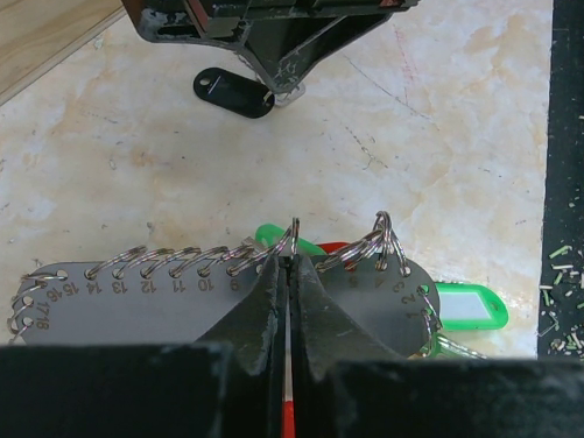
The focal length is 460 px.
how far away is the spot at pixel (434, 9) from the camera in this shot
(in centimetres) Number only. 28.5
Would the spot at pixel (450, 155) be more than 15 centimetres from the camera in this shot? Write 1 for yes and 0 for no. 1
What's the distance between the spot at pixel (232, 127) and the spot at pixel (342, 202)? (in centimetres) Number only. 7.2
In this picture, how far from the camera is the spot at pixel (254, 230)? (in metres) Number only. 0.222
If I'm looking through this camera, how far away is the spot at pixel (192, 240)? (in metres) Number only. 0.219
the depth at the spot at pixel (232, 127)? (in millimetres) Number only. 245
